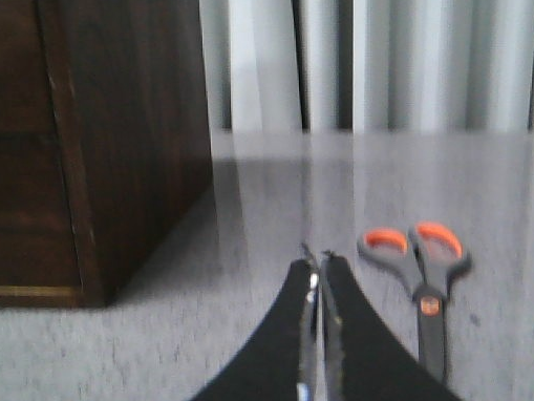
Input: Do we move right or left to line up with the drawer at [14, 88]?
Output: Hmm, left.
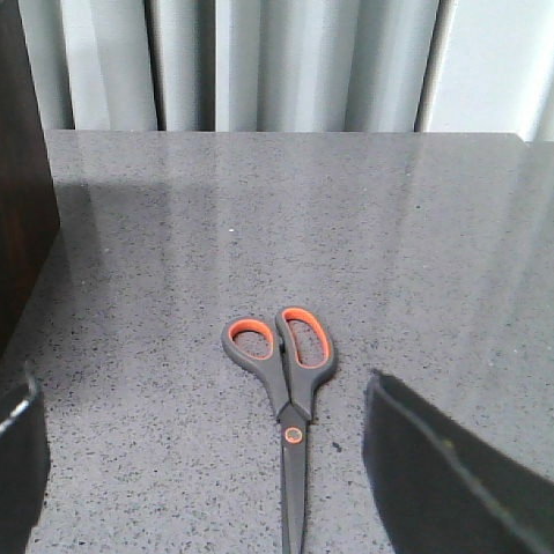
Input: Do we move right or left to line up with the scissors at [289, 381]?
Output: Hmm, right.
